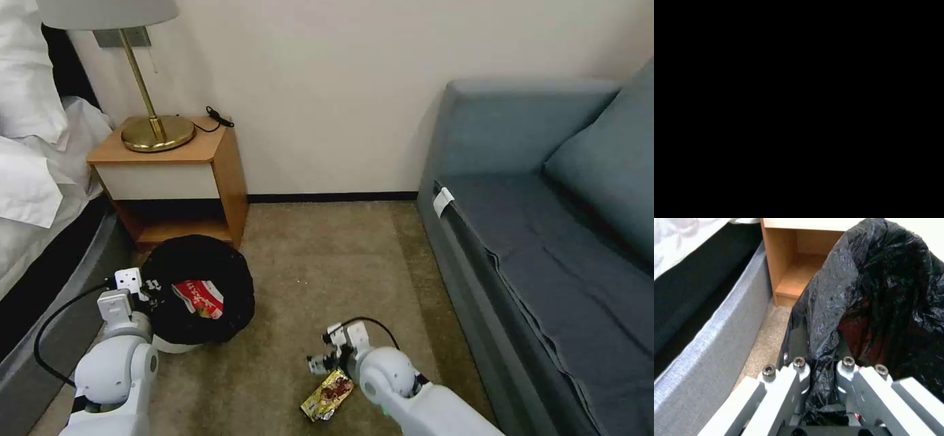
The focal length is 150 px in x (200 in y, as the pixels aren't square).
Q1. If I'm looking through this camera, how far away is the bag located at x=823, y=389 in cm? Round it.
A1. roughly 9 cm

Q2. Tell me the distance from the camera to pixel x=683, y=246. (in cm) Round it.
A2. roughly 32 cm

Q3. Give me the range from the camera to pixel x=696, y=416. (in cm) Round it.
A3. roughly 39 cm

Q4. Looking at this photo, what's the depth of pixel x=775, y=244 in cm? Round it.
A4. roughly 62 cm

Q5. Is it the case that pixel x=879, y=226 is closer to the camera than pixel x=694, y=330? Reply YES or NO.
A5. YES

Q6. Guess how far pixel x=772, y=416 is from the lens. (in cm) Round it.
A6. roughly 6 cm

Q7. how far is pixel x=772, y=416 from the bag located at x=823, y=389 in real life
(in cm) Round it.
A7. roughly 4 cm

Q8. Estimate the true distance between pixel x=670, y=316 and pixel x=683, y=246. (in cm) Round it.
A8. roughly 12 cm

